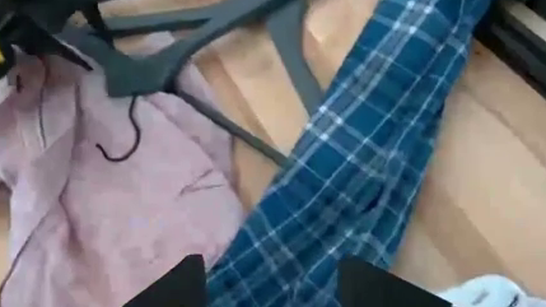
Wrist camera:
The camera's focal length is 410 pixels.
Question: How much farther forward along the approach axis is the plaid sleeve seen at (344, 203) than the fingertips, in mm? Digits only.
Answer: 189

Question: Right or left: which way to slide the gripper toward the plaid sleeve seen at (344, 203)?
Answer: right

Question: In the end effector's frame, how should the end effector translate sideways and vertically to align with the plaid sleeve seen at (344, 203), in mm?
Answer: right by 65 / down by 50

